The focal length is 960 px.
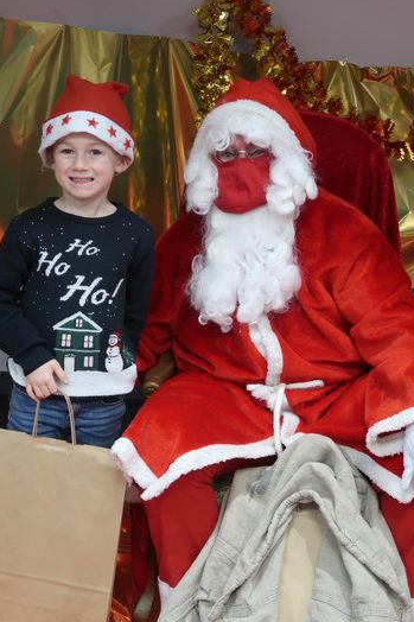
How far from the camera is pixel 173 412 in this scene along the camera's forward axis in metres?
2.10

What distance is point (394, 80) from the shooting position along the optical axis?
3.66 meters

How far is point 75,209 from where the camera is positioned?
2103 millimetres

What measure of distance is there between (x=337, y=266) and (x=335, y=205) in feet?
0.57

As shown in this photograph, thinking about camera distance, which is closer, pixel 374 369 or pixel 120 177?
pixel 374 369

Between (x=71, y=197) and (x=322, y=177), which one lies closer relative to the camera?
(x=71, y=197)

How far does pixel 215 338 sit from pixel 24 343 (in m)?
0.51

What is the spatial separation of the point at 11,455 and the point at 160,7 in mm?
2234

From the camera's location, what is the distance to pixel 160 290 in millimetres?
2428

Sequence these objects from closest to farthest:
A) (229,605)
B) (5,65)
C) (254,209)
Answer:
(229,605) → (254,209) → (5,65)

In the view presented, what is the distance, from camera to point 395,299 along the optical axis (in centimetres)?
220

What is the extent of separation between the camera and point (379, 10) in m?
3.70

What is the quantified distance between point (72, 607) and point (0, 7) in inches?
95.0

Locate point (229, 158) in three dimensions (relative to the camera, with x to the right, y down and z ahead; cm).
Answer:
(5, -35, 224)

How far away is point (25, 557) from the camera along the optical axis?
6.53ft

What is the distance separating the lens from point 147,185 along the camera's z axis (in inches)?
144

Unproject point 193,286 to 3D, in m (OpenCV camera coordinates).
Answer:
(-0.03, -0.06, 2.32)

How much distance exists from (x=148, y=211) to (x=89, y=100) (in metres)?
1.60

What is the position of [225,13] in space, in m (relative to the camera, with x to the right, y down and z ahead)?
(0.07, -1.08, 3.52)

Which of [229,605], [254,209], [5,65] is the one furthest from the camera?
[5,65]

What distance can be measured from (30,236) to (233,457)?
0.65m

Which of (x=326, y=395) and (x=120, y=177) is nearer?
(x=326, y=395)

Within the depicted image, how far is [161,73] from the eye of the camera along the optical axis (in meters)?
3.60
